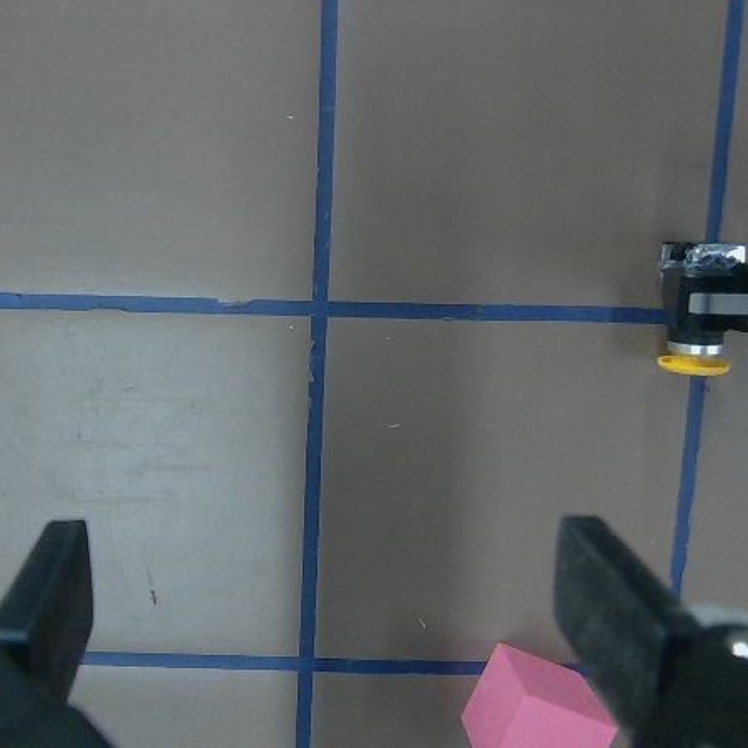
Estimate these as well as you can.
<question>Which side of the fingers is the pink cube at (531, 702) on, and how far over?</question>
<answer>136 millimeters right</answer>
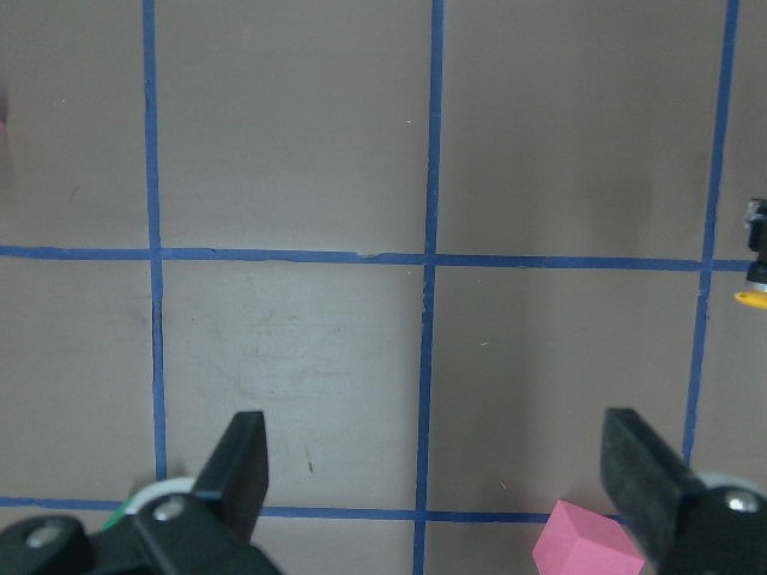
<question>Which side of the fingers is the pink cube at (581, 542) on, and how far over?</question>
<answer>134 millimeters right</answer>
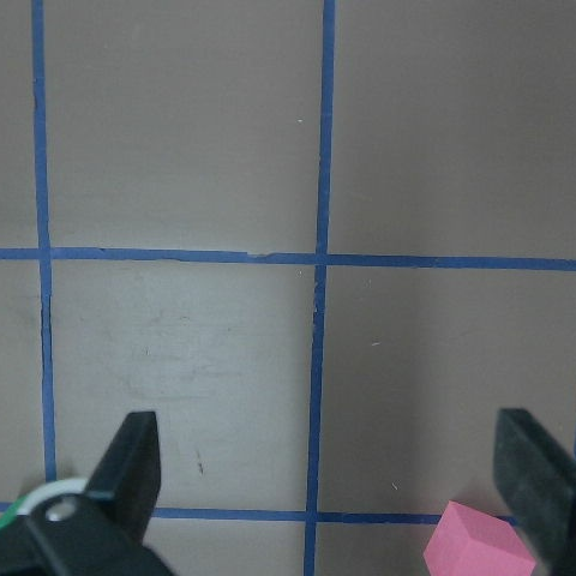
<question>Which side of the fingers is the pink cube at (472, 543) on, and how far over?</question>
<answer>132 millimeters right</answer>
